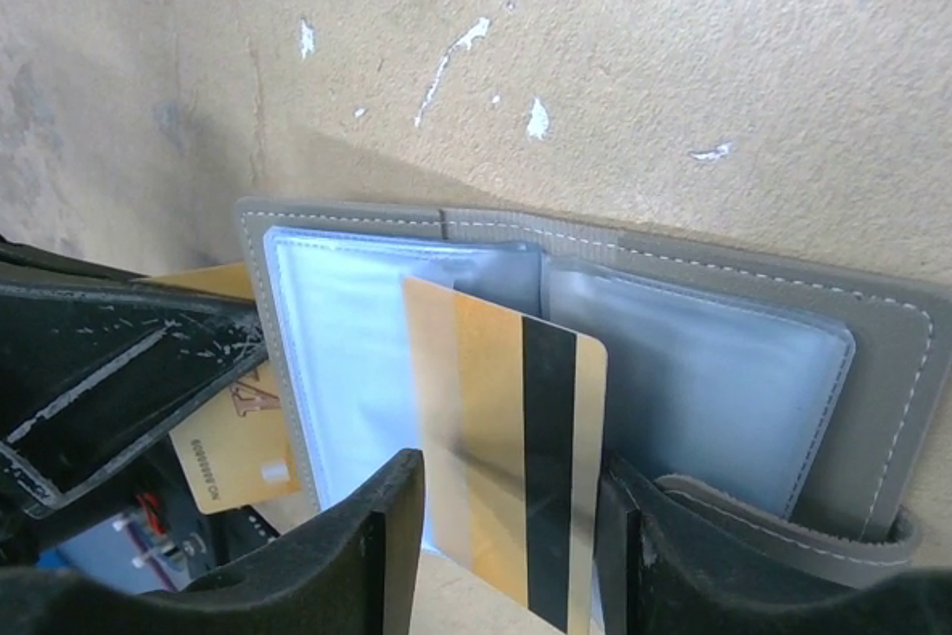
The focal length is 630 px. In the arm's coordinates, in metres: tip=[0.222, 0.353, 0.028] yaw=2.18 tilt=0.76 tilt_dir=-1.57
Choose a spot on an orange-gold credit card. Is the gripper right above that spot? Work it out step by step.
Orange-gold credit card: pixel (232, 446)
Going straight down, the gripper lands at: (507, 461)
Offset right in the picture ≈ -0.102 m
Offset up in the picture ≈ -0.027 m (as if seen from straight overhead; perspective puts the point's pixel above the landing spot)
Picture right, in the arm's axes = (cos(yaw), sin(yaw)) = (cos(2.18), sin(2.18)) = (-0.572, 0.820)
Picture up, in the arm's axes = (-sin(yaw), cos(yaw)) = (-0.820, -0.572)
Move = offset right × picture right + offset up × picture up = -0.102 × (-0.572, 0.820) + (-0.027) × (-0.820, -0.572) = (0.080, -0.068) m
Target = tip + move = (0.222, 0.353) + (0.080, -0.068) = (0.302, 0.285) m
Length of the move = √(0.080² + (-0.068)²) = 0.105 m
Lined up (within 0.02 m)? 0.105 ≥ 0.02, so no
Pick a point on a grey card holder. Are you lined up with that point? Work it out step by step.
Grey card holder: pixel (904, 322)
Going straight down, the gripper lands at: (507, 461)
Offset right in the picture ≈ 0.069 m
Offset up in the picture ≈ 0.047 m
Picture right, in the arm's axes = (cos(yaw), sin(yaw)) = (cos(2.18), sin(2.18)) = (-0.572, 0.820)
Picture up, in the arm's axes = (-sin(yaw), cos(yaw)) = (-0.820, -0.572)
Move = offset right × picture right + offset up × picture up = 0.069 × (-0.572, 0.820) + 0.047 × (-0.820, -0.572) = (-0.078, 0.030) m
Target = tip + move = (0.222, 0.353) + (-0.078, 0.030) = (0.144, 0.383) m
Length of the move = √((-0.078)² + 0.030²) = 0.084 m
Lined up (within 0.02 m)? 0.084 ≥ 0.02, so no
